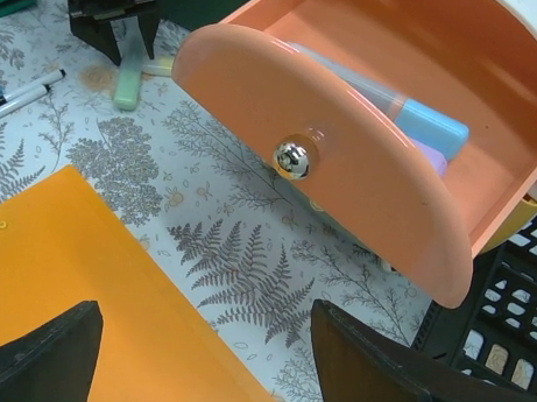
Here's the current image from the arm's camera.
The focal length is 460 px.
<question>Point to the orange folder, then give the depth in cm.</question>
<answer>(46,260), 41.0 centimeters</answer>
